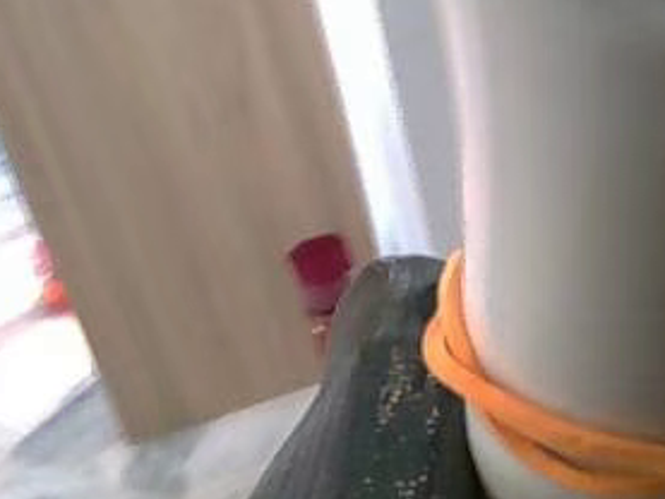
Could you check if the point at (399, 478) is closer to the camera than 38 millimeters? Answer yes or no. -> No.
How far off is the point at (385, 209) from whoever took this picture? Use millimeters. No need to be exact. Answer in a sentence. -> The depth of the point at (385, 209) is 1239 millimeters.
What depth does the camera see the point at (507, 404) at? Use millimeters. No need to be exact. Answer in a sentence. -> Along the camera's viewing axis, the point at (507, 404) is 58 millimeters out.
the depth at the point at (524, 435)? Use millimeters. No need to be exact. Answer in a sentence. -> The point at (524, 435) is at a depth of 58 millimeters.
